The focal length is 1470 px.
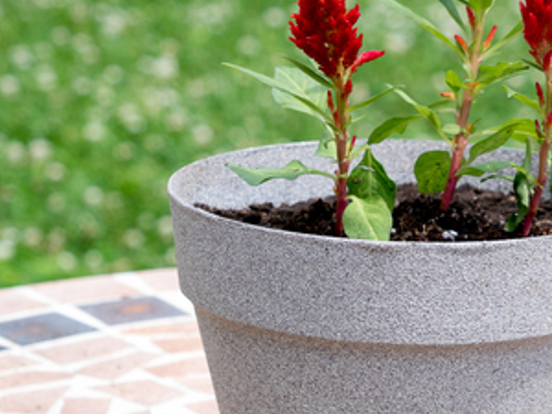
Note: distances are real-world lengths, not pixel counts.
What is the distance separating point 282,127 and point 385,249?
382cm

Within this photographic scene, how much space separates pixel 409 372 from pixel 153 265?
2835mm

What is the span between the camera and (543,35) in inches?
84.9

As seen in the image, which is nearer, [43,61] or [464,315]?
[464,315]

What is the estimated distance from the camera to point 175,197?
2244 millimetres

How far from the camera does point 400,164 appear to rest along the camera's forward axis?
264cm

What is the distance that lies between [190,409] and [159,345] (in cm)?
35

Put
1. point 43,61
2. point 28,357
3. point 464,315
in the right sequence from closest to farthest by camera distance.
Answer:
point 464,315 < point 28,357 < point 43,61

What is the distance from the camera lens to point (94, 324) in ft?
11.9

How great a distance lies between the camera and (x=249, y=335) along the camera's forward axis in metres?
2.15

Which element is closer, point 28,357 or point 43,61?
point 28,357

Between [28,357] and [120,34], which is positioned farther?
[120,34]

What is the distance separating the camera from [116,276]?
3.93 meters

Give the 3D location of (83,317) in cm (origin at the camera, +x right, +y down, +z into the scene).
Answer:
(-46, 27, 365)

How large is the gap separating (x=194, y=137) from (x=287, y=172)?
3.51 meters

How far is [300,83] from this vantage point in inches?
90.3

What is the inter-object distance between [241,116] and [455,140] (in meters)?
3.62

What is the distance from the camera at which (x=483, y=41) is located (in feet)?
7.17

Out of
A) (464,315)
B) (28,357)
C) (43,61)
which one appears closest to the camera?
(464,315)

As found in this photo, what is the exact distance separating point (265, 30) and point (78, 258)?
200 centimetres

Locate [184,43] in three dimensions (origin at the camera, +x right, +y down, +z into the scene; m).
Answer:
(-0.39, -0.71, 6.49)

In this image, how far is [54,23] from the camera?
669 centimetres

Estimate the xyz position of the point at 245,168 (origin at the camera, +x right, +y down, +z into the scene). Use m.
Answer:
(-0.04, -0.06, 2.26)
